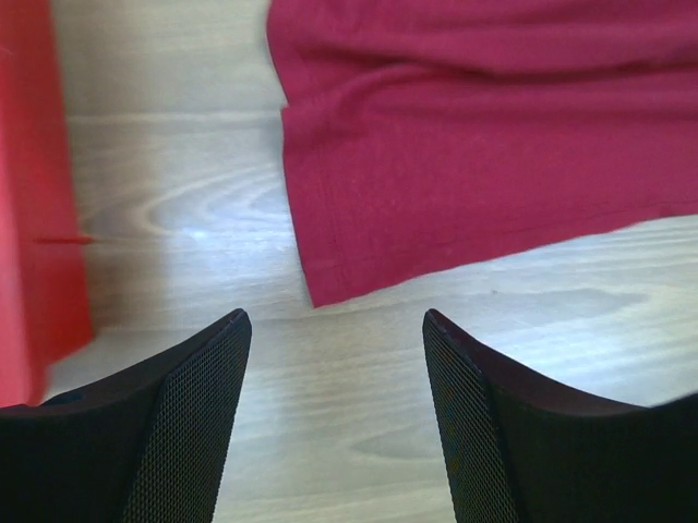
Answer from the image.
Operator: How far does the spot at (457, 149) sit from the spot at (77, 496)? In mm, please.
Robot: 224 mm
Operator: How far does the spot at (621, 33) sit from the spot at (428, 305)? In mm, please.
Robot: 186 mm
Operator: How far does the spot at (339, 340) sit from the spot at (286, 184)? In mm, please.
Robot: 91 mm
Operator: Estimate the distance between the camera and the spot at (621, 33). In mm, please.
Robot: 235 mm
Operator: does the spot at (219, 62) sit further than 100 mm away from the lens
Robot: yes
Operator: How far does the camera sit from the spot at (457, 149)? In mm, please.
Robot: 237 mm
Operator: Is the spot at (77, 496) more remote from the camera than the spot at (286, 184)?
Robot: no
